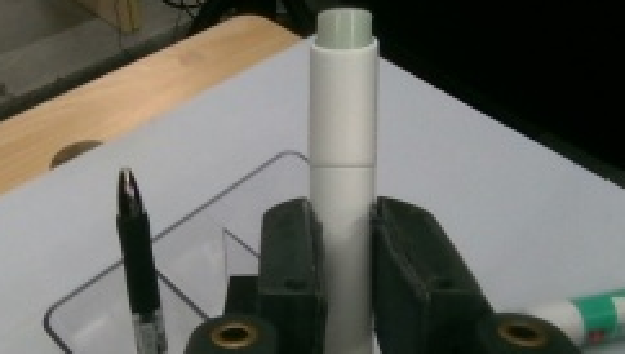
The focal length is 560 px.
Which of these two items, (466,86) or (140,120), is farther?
(466,86)

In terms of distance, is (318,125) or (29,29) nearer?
(318,125)

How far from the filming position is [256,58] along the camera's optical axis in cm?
52.7

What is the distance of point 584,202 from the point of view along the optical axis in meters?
0.395

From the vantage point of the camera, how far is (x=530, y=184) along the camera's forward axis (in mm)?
404

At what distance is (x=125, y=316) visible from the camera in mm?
216

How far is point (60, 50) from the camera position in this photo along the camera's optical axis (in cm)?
153.8

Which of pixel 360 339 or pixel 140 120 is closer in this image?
pixel 360 339

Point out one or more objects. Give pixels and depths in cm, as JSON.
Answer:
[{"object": "black pen", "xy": [140, 280], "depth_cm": 20.0}, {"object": "white marker", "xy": [344, 164], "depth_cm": 9.1}]

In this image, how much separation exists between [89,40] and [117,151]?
134.2cm

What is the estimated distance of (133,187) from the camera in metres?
0.196

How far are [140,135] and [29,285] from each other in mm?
139

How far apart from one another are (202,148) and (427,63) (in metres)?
1.090

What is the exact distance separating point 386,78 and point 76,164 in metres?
0.258

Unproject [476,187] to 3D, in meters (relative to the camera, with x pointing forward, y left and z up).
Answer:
(0.398, -0.114, -0.008)

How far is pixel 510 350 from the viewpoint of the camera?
66 mm

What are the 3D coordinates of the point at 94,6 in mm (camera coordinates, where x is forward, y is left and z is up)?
(1666, 649, 505)

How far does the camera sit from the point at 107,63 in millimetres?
1515
